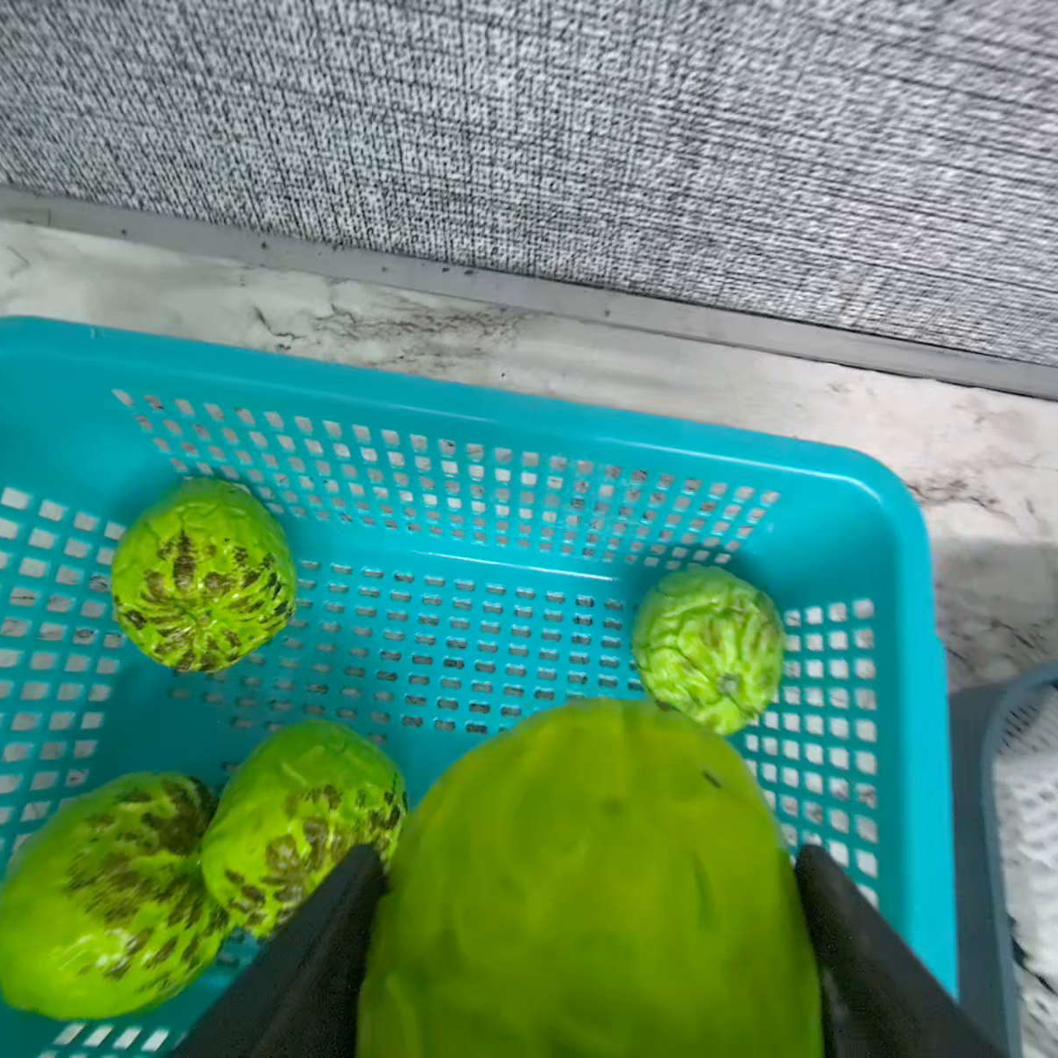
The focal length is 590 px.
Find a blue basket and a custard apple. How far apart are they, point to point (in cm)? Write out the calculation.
Blue basket: pixel (900, 567), depth ≈ 21.3 cm
Custard apple: pixel (589, 915), depth ≈ 6.7 cm
Difference across the image ≈ 12.0 cm
Depth difference = 21.3 - 6.7 = 14.6 cm
Straight-line distance = sqrt(difference across the image^2 + depth difference^2) = sqrt(12.0^2 + 14.6^2) = 18.9 cm
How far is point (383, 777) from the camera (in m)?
0.226
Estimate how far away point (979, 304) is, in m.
0.348
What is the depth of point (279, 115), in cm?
28.5
